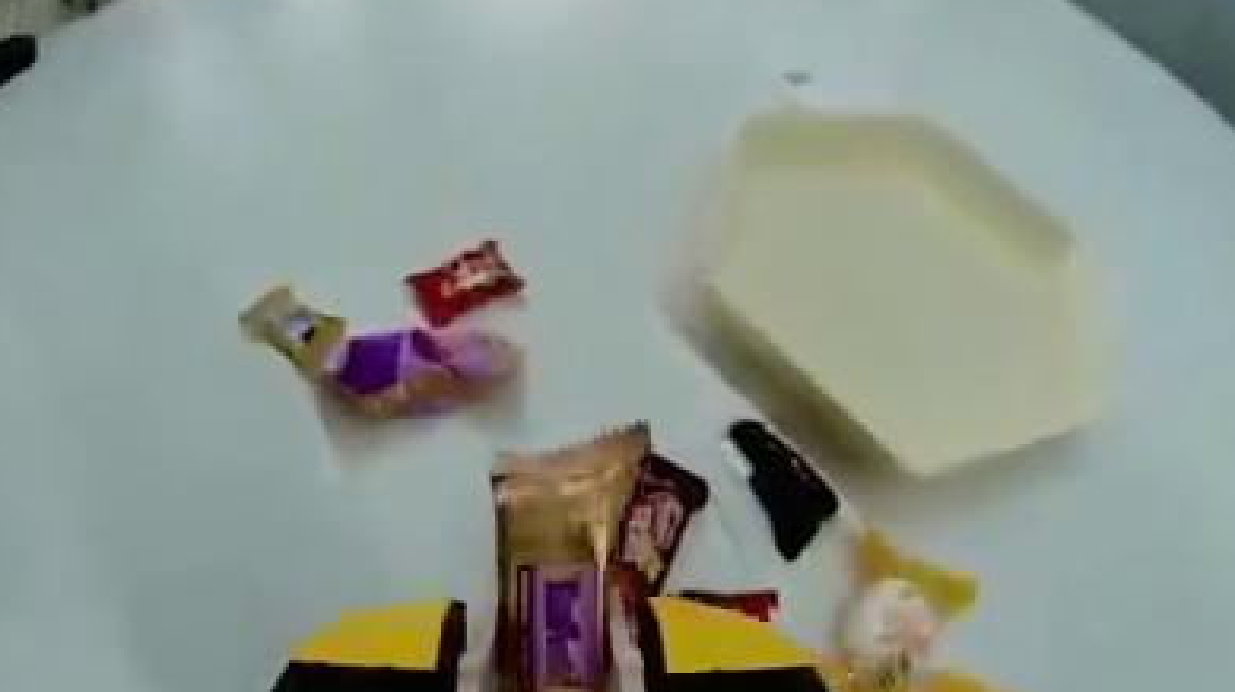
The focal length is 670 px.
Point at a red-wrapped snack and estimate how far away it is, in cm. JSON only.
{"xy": [474, 274], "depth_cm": 27.6}
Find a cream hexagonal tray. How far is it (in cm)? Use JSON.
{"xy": [877, 265], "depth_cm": 29.1}
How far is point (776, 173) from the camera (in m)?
0.32
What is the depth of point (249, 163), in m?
0.34
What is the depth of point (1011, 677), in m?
0.17
